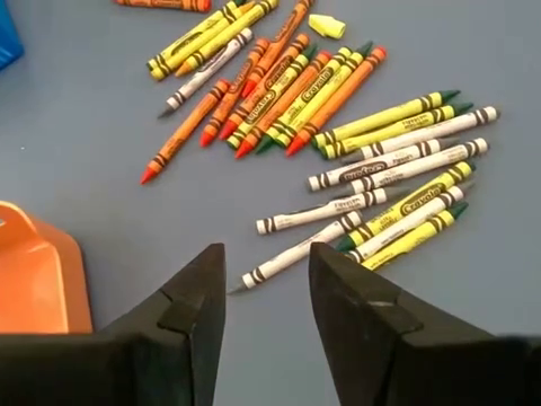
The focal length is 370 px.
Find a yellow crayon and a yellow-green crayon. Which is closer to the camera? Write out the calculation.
Yellow crayon: at (431, 117), depth ~ 21.9 cm
Yellow-green crayon: at (298, 65), depth ~ 24.5 cm
Comparison: 21.9 < 24.5
Closer: yellow crayon
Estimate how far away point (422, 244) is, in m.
0.207
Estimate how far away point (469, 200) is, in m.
0.207
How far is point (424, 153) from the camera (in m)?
0.216
